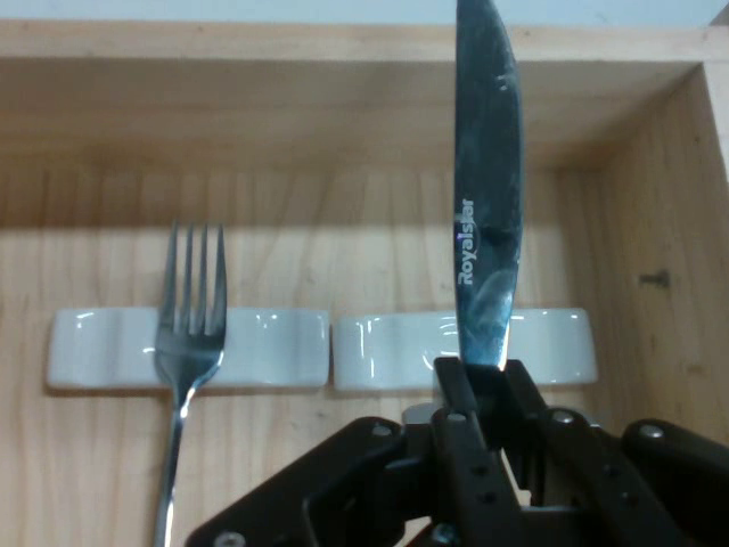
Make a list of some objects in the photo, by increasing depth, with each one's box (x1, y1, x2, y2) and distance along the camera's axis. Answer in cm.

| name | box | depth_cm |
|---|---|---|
| silver fork | [153, 223, 227, 547] | 29.2 |
| white ceramic cutlery rest | [48, 308, 329, 390] | 29.2 |
| white ceramic cutlery rest | [333, 309, 597, 391] | 30.1 |
| wooden box | [0, 22, 729, 547] | 31.8 |

